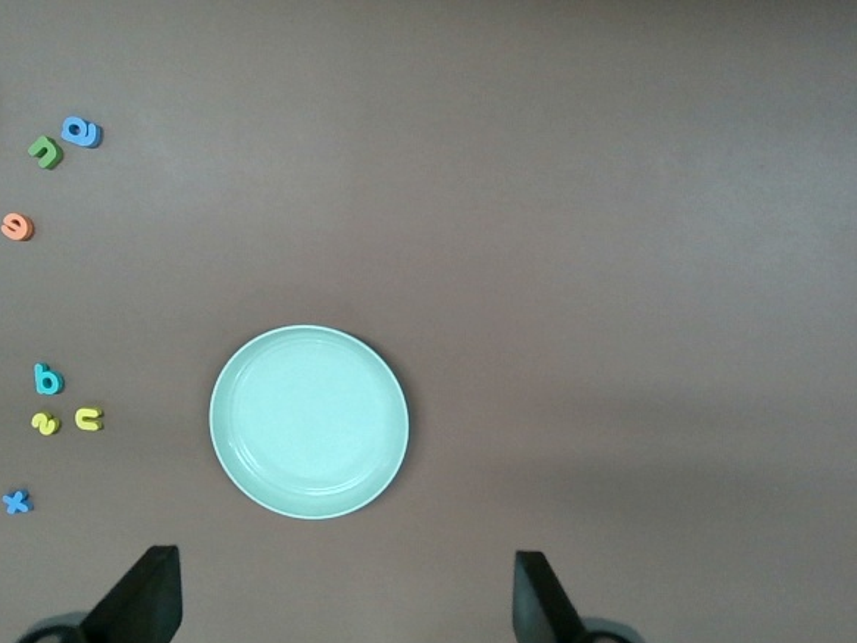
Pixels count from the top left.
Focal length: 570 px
Q: does the blue plate at (309, 418) fall within 20 centimetres of gripper tips
A: Nope.
